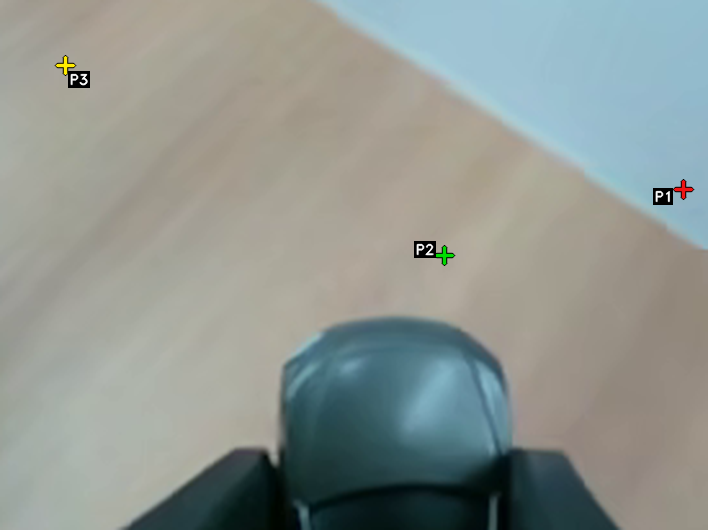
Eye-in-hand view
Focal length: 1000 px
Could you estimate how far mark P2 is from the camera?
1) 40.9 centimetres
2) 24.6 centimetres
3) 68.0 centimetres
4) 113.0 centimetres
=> 1
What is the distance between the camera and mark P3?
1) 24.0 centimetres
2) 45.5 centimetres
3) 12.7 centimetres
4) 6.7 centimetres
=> 2
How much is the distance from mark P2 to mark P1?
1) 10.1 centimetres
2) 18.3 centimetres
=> 1
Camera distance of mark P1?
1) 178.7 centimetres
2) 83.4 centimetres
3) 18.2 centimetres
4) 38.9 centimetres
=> 4
